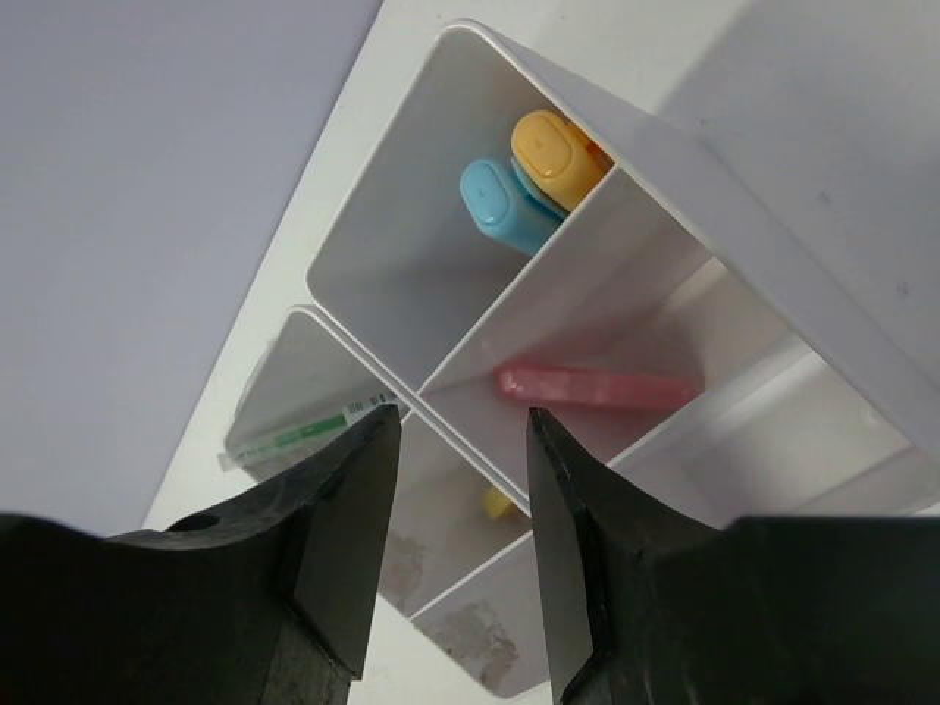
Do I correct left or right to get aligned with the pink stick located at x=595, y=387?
right
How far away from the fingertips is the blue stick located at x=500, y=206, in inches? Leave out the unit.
2.2
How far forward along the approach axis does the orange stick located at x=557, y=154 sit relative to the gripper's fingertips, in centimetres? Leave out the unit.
4.3
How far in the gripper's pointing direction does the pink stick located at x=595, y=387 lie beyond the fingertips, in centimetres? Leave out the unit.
3.9
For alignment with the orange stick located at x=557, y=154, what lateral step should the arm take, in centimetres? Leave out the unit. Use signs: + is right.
2.3
